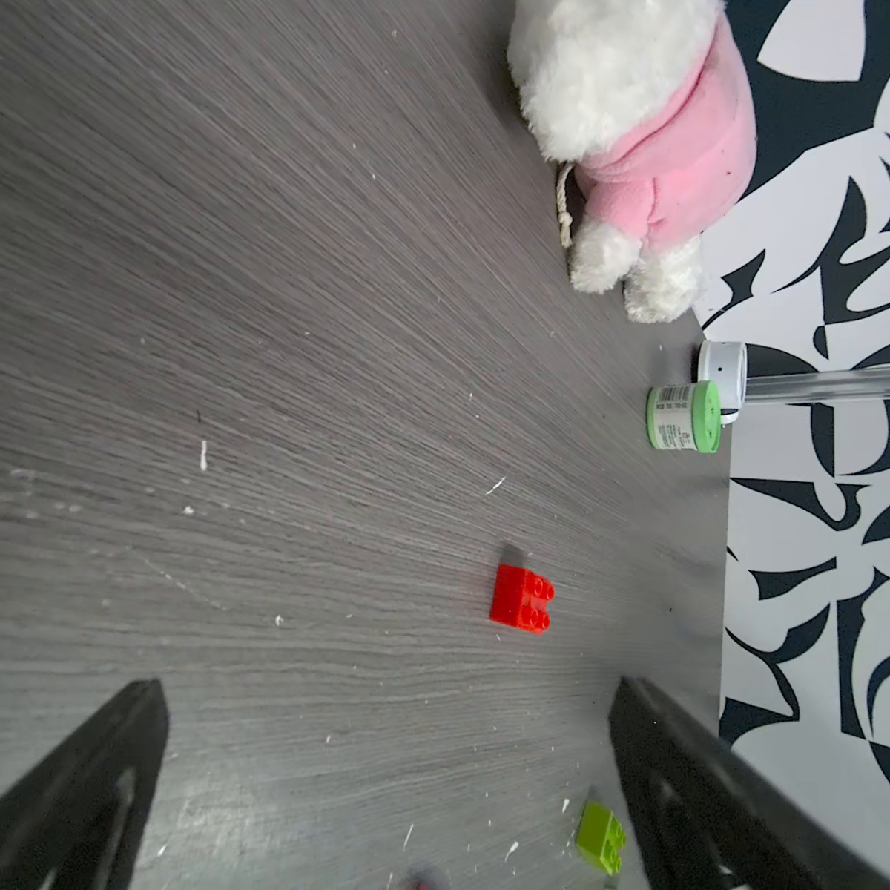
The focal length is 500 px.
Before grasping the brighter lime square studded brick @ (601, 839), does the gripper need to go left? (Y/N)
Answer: N.
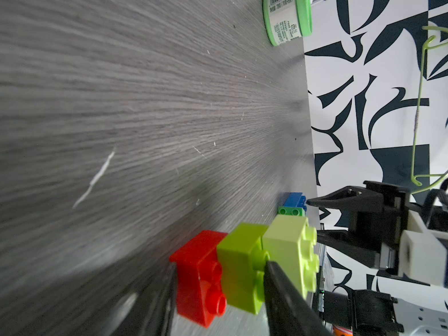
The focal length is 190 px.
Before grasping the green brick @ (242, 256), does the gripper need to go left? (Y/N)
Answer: N.
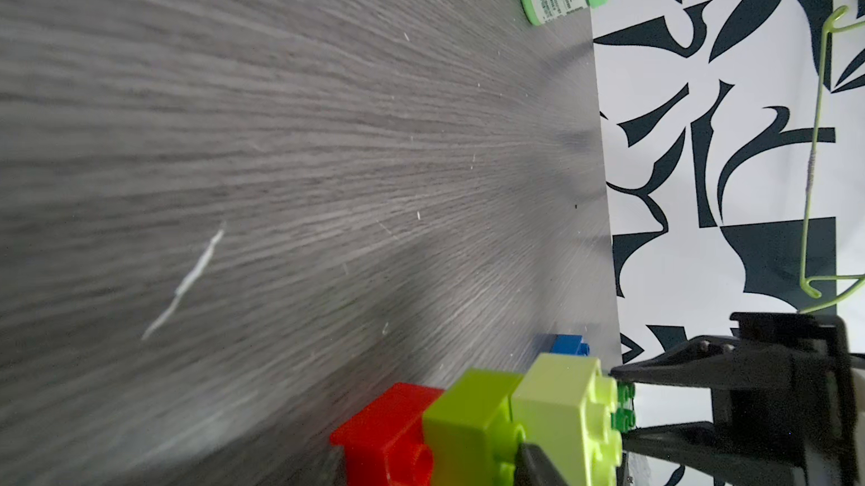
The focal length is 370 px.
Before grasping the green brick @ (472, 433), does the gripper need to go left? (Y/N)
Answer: N.
